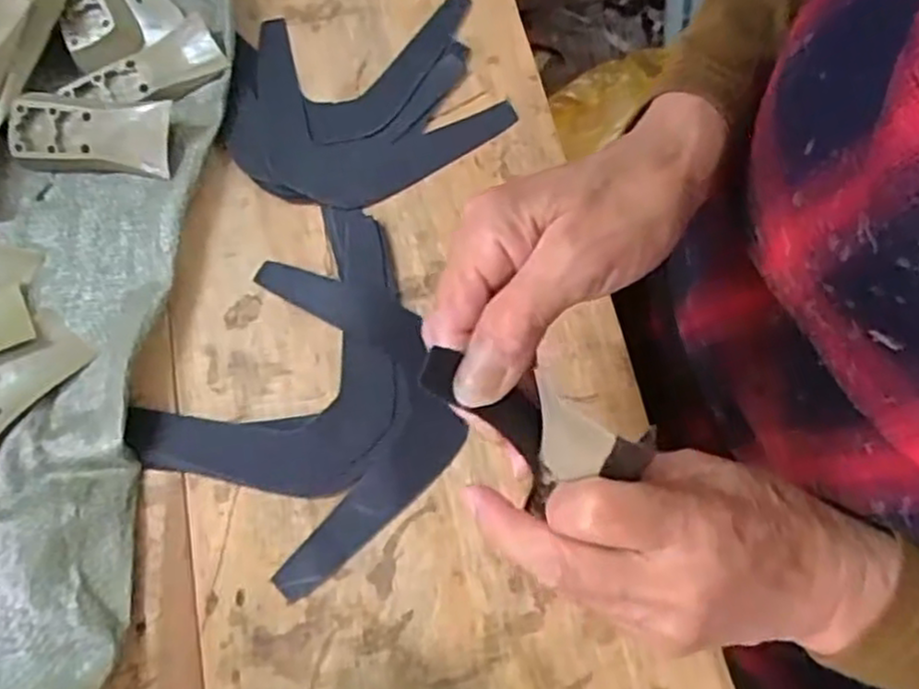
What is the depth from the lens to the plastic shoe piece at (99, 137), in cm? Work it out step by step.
Edge pixels: (6, 132), (168, 140)
Actual size across the view ≈ 9.5 cm
Size in pixels = √((168 - 6)² + (140 - 132)²) = 162 px
Focal length ≈ 730 px
Distance = focal length · actual size / size in pixels = 730 · 9.5 / 162 = 42.8 cm
